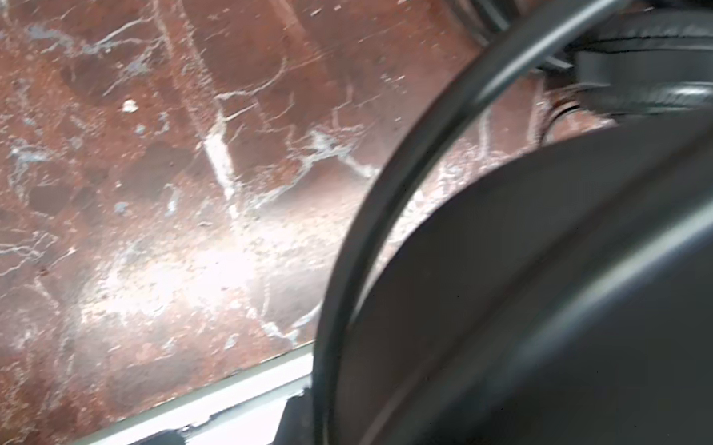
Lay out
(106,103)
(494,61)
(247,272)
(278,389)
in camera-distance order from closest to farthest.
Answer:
1. (494,61)
2. (106,103)
3. (247,272)
4. (278,389)

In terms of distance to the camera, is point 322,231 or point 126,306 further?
point 322,231

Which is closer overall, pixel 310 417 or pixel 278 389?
pixel 310 417

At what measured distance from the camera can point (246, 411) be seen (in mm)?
328

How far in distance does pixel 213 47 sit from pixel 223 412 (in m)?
0.19

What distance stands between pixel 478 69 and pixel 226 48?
0.22 metres

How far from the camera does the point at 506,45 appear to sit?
0.241 feet

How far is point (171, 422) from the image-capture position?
1.018ft

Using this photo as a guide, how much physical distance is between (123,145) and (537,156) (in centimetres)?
24.0

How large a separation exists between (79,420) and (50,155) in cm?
12.9

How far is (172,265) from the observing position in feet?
0.95

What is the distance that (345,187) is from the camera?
1.047 ft

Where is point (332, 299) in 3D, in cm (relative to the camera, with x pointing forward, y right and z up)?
(9.4, -0.4, -1.1)

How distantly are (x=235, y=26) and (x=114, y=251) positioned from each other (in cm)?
12.5

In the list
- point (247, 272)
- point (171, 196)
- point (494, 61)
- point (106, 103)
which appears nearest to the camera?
point (494, 61)

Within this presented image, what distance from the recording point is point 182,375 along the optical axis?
1.007 feet

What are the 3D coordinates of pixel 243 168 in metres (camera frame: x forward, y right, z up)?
(0.292, -0.062, 0.029)

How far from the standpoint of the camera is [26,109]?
243 millimetres

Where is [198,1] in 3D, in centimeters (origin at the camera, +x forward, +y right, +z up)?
(26.0, -8.2, 10.6)

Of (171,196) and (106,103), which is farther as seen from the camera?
(171,196)

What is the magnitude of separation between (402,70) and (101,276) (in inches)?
7.73

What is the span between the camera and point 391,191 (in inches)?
3.42

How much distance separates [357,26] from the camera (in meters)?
0.30
